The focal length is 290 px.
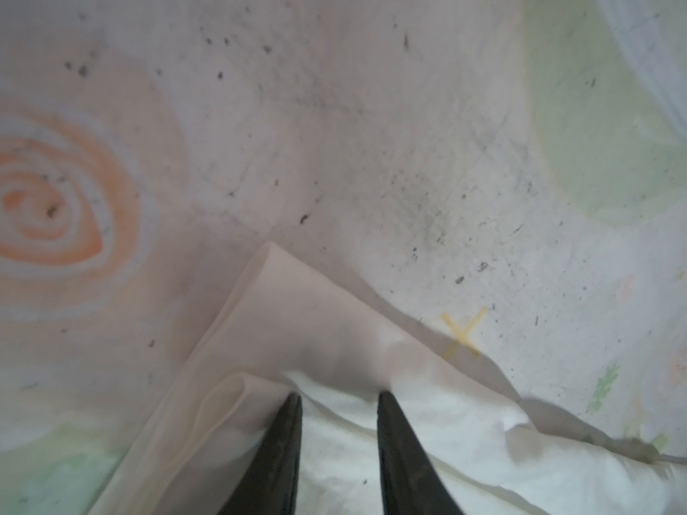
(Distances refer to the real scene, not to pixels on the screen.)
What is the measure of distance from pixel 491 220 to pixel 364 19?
7.8 centimetres

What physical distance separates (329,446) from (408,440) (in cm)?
4.3

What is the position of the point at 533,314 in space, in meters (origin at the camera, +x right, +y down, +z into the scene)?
(0.089, 0.025, 0.138)

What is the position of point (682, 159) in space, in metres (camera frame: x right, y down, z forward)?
(0.175, -0.048, 0.149)

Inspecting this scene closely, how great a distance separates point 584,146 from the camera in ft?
0.392

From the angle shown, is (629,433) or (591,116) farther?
(629,433)

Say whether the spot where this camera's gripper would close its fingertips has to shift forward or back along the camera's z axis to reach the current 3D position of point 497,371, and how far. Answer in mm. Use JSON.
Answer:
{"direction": "forward", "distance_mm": 44}

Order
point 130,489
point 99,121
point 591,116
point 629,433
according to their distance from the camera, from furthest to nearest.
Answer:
point 629,433 > point 591,116 > point 130,489 > point 99,121

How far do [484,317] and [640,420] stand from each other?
0.211m

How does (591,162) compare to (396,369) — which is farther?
(591,162)

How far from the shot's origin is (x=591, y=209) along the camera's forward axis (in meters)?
0.133

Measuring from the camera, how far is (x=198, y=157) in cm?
7.0

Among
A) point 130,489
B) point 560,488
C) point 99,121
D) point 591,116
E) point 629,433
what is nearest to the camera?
point 99,121

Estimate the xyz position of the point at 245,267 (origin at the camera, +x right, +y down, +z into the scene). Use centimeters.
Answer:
(-2.8, 0.2, 8.2)

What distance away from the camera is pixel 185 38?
0.062 m

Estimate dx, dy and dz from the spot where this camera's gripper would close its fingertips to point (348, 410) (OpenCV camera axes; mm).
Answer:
(3, 2, 7)

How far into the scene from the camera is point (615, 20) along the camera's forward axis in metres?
0.107

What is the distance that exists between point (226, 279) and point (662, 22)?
0.193 metres

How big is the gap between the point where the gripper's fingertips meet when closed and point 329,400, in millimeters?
5

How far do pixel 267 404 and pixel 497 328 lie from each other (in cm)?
10.2

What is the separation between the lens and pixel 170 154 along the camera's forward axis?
0.221 feet

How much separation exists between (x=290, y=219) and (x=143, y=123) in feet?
0.130

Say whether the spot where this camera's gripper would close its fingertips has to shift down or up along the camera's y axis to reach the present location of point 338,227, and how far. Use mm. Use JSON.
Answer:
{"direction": "up", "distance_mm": 57}

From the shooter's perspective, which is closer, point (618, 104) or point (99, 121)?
point (99, 121)

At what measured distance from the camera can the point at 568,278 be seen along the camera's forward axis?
5.52 inches

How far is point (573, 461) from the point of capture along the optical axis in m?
0.163

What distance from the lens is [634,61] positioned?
0.117 metres
